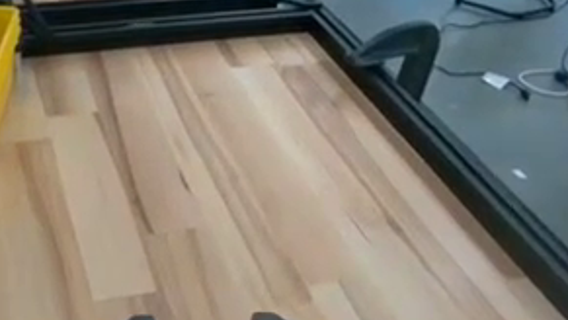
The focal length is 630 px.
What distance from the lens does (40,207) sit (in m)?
0.43

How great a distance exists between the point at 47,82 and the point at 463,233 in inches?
14.57

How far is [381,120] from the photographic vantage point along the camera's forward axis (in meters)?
0.60

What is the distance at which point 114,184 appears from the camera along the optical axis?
0.46 meters

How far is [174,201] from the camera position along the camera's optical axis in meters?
0.46

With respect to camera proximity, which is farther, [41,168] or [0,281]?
[41,168]

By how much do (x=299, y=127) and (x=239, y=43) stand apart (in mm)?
148

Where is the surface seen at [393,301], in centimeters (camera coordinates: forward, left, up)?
(42.6, -6.9, -9.3)

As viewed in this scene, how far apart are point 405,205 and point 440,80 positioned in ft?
6.64

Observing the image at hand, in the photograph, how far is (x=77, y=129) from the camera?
0.51 meters

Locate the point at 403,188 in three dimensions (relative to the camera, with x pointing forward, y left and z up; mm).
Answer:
(524, -89, -24)

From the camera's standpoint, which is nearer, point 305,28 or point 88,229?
point 88,229

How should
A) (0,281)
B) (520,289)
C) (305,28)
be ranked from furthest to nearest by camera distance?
1. (305,28)
2. (520,289)
3. (0,281)

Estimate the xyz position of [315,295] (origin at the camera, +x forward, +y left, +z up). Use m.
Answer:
(0.416, -0.019, -0.088)

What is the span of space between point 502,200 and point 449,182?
4.2 cm

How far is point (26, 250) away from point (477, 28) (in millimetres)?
2693

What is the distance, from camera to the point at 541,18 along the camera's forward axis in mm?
3003

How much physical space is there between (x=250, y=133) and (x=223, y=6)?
21.4cm

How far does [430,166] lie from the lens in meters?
0.55

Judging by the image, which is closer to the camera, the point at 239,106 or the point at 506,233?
the point at 506,233

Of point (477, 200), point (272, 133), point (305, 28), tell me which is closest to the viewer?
point (477, 200)

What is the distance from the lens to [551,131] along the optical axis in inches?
90.06

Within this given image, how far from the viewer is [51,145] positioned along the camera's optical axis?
48.8 centimetres
